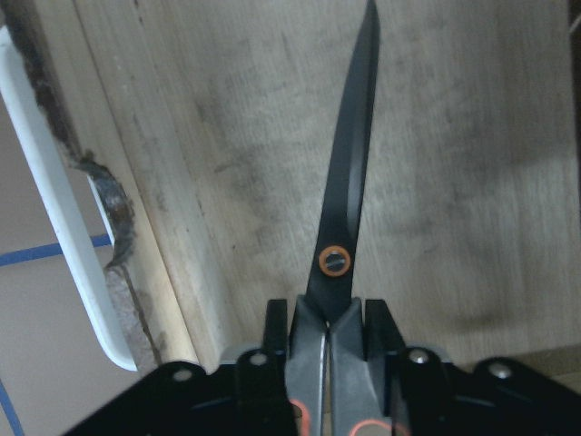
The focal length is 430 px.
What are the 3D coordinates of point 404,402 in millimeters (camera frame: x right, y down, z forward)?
(22, 38, 87)

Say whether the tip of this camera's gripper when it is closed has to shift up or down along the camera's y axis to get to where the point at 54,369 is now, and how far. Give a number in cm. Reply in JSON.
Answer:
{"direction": "down", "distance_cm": 9.6}

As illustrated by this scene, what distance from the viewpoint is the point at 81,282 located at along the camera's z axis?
0.647 feet

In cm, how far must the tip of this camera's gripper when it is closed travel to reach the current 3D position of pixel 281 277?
7.1

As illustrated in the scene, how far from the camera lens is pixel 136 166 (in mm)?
178

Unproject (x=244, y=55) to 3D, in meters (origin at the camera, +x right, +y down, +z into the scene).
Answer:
(-0.025, -0.076, 0.202)

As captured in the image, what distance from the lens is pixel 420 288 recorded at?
222mm

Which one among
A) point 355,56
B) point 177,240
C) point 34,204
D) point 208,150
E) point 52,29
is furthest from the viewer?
point 34,204

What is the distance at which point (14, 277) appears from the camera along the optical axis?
1.156 ft

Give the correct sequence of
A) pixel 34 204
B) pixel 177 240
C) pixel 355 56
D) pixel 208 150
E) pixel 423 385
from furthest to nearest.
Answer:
pixel 34 204 → pixel 208 150 → pixel 177 240 → pixel 355 56 → pixel 423 385

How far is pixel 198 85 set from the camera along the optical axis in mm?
207

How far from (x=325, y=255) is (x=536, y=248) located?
5.33 inches

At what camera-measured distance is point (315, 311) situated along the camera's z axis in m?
0.141

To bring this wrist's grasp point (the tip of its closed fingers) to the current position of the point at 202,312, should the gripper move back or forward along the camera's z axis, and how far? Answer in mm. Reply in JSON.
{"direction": "forward", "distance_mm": 43}

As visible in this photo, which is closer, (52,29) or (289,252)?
(52,29)

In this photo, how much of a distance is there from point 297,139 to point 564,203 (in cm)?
13.4

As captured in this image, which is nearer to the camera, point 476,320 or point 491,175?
point 491,175

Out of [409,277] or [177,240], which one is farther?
[409,277]

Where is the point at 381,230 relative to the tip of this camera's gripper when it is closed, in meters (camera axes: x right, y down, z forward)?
(0.031, -0.032, 0.056)

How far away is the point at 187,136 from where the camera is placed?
0.214m

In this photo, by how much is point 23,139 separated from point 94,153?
5.2cm

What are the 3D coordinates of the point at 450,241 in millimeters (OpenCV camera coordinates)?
(77, 12, 215)

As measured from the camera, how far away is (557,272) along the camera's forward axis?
0.217 meters

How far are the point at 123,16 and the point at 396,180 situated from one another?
0.146 m

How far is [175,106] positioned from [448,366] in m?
0.170

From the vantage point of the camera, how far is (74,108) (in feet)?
0.496

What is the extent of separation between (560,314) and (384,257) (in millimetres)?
100
